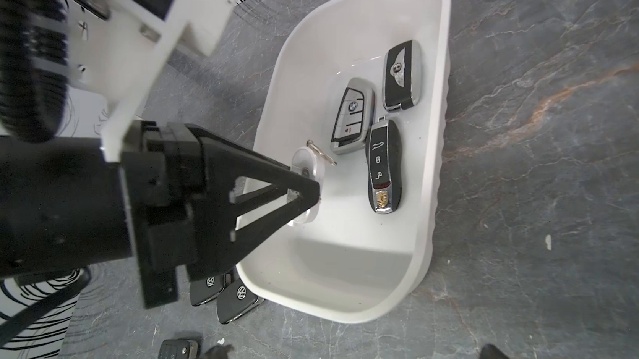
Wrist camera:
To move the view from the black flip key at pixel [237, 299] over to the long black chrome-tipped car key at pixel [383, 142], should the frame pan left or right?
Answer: Right
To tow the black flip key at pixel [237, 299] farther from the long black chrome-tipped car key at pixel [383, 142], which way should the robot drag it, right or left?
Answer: Left
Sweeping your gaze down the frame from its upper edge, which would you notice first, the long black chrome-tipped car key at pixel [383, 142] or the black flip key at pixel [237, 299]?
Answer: The long black chrome-tipped car key
